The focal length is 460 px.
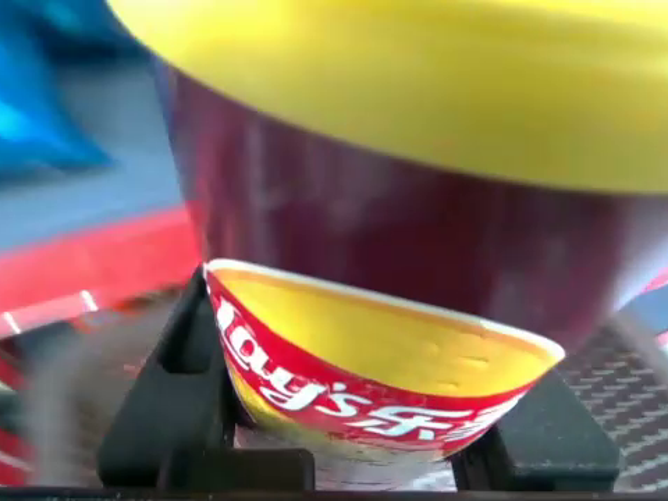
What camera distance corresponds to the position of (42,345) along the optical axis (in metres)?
0.274

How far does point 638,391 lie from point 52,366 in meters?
0.377

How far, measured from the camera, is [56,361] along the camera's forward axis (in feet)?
0.894

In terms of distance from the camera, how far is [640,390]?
1.016ft

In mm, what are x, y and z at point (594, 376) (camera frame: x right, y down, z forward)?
(182, 89, 332)

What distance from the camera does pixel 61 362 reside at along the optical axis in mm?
272

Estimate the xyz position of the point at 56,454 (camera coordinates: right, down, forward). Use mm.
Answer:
(-155, 114, 242)

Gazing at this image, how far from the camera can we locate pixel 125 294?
0.281 meters

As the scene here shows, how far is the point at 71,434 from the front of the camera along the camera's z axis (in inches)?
9.82

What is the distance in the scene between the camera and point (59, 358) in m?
0.273

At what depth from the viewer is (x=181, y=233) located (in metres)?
0.279

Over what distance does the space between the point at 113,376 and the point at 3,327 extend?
7.3 centimetres

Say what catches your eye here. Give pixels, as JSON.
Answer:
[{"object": "can", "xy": [414, 237]}]
